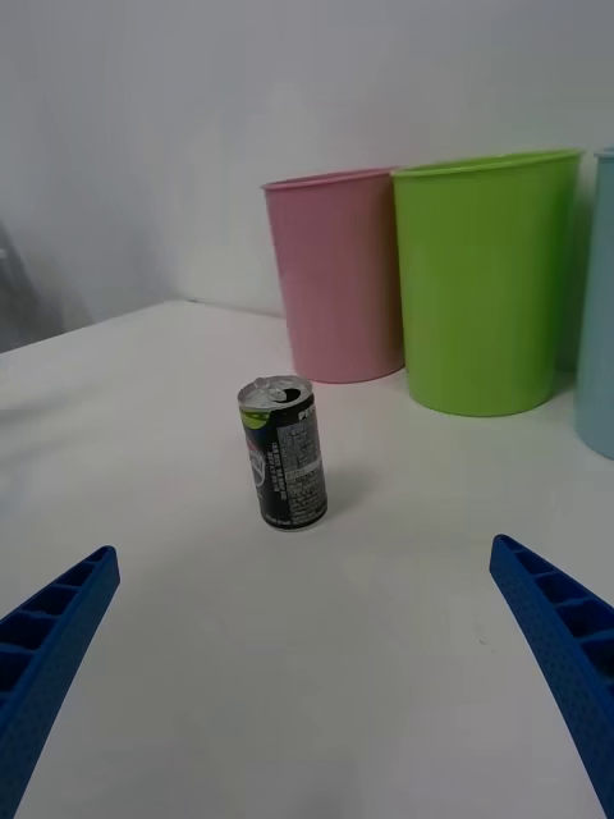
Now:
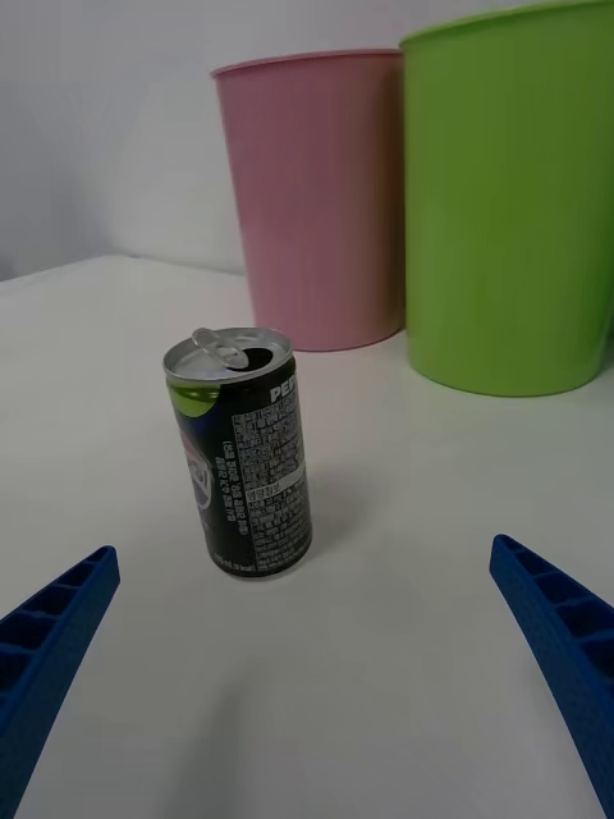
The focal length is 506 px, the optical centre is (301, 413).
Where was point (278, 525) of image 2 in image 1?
[304, 495]
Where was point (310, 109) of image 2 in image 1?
[330, 214]
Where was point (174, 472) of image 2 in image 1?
[237, 469]
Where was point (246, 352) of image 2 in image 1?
[285, 391]
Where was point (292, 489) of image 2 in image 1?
[312, 473]
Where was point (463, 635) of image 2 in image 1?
[414, 559]
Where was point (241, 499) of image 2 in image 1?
[282, 477]
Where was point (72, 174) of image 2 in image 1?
[144, 234]
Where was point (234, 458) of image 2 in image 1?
[278, 453]
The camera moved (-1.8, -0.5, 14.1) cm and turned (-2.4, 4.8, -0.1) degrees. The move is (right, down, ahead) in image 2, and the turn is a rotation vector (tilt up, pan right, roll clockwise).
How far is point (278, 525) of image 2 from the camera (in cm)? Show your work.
Match in image 1: (304, 495)
Lens distortion: small
Corrected for the turn = (304, 495) rotated by (2.4, -4.8, 0.1) degrees = (262, 474)
Disparity in y = 474 - 525 = -51 px
Pixels from centre = 474 - 413 = 61 px
Depth = (focal length * move down - pixels from centre * move ahead) / disparity = (506 * (-0.5) - 61 * 14.1) / (-51) = (-253 - 860.1) / (-51) = -1113.1 / (-51) = 21.8 cm
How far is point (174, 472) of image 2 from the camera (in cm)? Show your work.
Match in image 1: (237, 469)
Lens distortion: small
Corrected for the turn = (237, 469) rotated by (2.4, -4.8, 0.1) degrees = (194, 448)
Disparity in y = 448 - 472 = -24 px
Pixels from centre = 448 - 413 = 35 px
Depth = (focal length * move down - pixels from centre * move ahead) / disparity = (506 * (-0.5) - 35 * 14.1) / (-24) = (-253 - 493.5) / (-24) = -746.5 / (-24) = 31.1 cm
